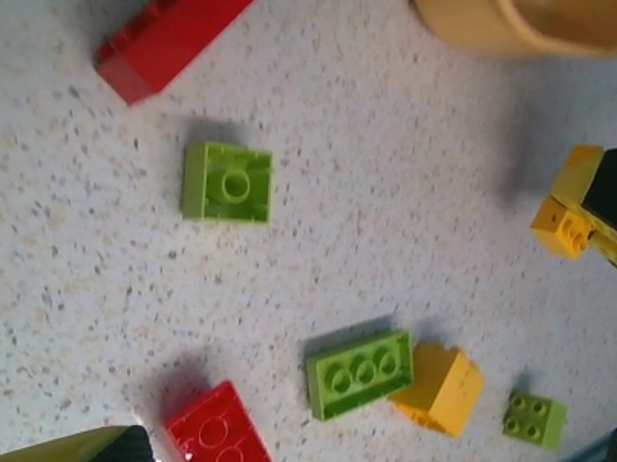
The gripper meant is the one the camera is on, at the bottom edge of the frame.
[INFO] the red lego seen at x=215, y=445 lateral displacement from the jaws: Left: 6.7 centimeters.
[INFO] fingers to the green square forward along the gripper's pointing direction: 16.6 centimeters.
[INFO] the small green lego seen at x=535, y=416 distance from fingertips: 33.4 centimeters.
[INFO] L/R offset from the jaws to the yellow lego seen at x=440, y=390: Right: 3.3 centimeters.
[INFO] claw tip to the green bar distance: 21.7 centimeters.
